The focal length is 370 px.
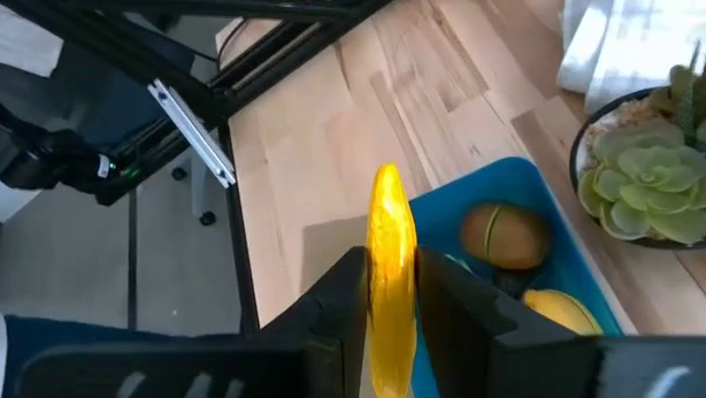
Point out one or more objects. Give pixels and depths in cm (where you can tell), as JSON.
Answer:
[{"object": "brown kiwi", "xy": [505, 234], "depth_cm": 25.3}, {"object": "yellow banana", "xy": [554, 310]}]

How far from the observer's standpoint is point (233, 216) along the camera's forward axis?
1.562 ft

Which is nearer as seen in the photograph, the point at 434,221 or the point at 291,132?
the point at 434,221

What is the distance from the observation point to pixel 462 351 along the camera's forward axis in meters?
0.07

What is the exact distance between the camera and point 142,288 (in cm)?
192.2

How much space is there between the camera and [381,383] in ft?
0.34

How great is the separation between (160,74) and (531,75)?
0.42 m

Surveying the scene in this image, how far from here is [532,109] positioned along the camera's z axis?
32.4 cm

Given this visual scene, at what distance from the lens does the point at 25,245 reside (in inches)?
110.61

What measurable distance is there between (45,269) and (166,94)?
9.280ft

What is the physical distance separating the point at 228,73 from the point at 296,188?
9.15 inches

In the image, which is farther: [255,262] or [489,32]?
[255,262]

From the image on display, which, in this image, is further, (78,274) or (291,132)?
(78,274)

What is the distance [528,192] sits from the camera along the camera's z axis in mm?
261

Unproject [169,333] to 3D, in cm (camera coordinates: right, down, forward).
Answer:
(-83.7, 61.2, 171.1)

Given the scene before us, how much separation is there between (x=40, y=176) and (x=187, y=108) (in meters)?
0.25

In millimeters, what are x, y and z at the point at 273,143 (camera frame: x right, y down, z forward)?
(-102, -72, 482)

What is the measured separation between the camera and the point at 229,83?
54.7 cm
